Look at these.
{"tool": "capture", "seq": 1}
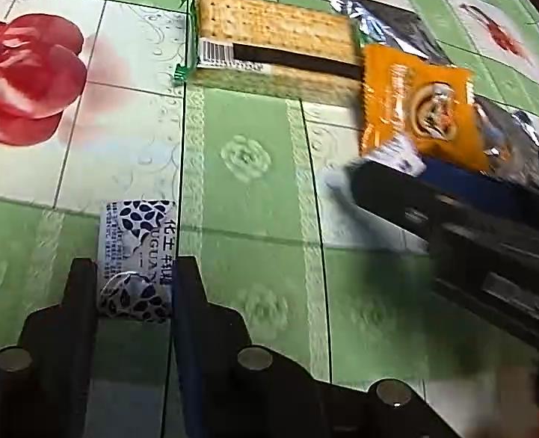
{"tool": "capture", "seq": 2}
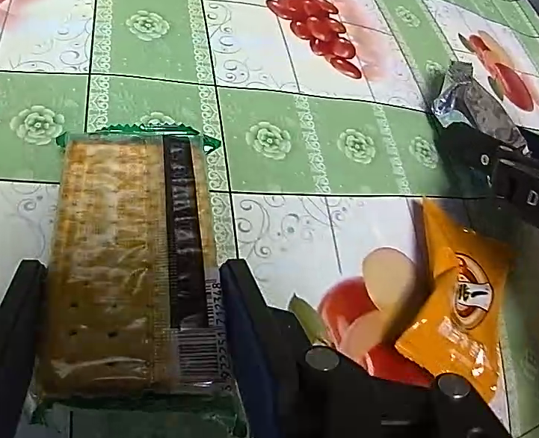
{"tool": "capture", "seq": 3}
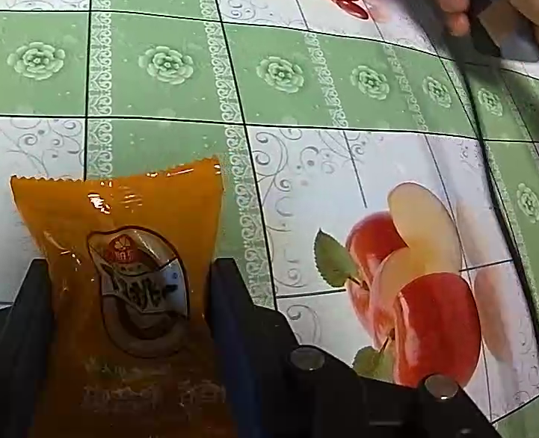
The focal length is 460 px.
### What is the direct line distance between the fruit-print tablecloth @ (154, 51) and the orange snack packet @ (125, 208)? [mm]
89mm

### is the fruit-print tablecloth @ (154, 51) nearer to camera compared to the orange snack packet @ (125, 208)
Nope

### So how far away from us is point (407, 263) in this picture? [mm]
179mm

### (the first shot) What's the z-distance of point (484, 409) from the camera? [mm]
184mm

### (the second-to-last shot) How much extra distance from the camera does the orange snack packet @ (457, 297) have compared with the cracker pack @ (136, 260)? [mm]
80mm

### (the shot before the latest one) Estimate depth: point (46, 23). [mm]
194mm

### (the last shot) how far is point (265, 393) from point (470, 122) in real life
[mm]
210mm

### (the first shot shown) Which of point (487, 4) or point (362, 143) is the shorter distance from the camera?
Point (362, 143)

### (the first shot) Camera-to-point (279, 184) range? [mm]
199mm

